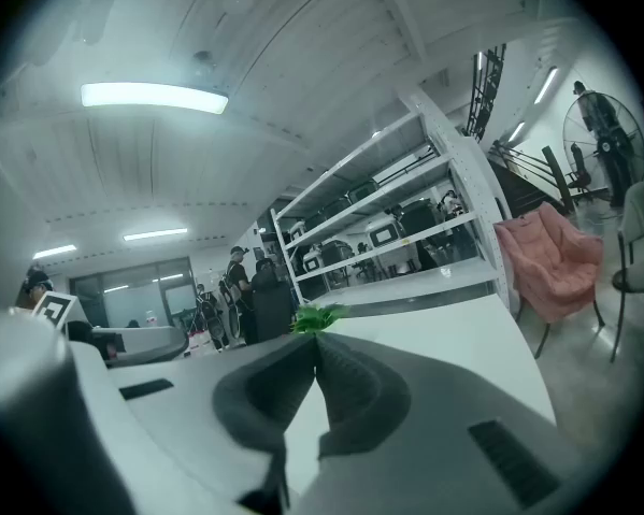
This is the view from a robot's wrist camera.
the plant at x=317, y=316 vs the point at x=213, y=130 nearer camera ... The plant at x=317, y=316.
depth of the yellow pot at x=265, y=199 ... No yellow pot visible.
